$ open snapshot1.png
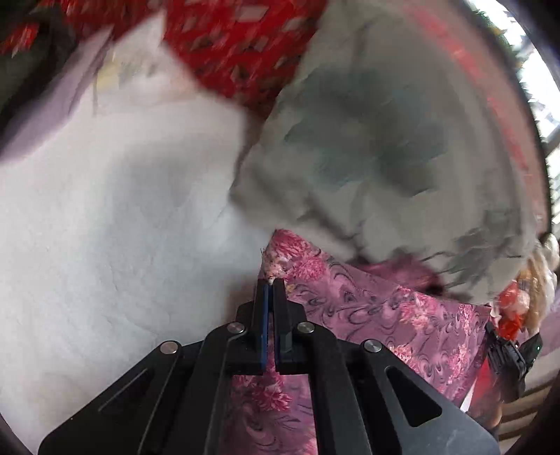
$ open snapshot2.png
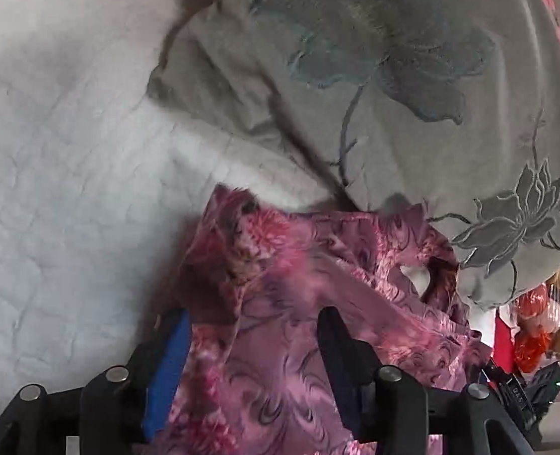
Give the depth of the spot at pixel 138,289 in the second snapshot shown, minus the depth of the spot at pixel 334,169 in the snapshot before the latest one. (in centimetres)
-6.0 cm
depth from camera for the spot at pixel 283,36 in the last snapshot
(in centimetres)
15.0 cm
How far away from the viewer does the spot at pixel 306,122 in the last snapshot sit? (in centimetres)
18.4 cm
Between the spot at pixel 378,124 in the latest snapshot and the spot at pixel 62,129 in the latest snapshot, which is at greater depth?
the spot at pixel 378,124 in the latest snapshot
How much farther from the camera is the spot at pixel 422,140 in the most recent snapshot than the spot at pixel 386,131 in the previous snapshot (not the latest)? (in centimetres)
4.4 cm
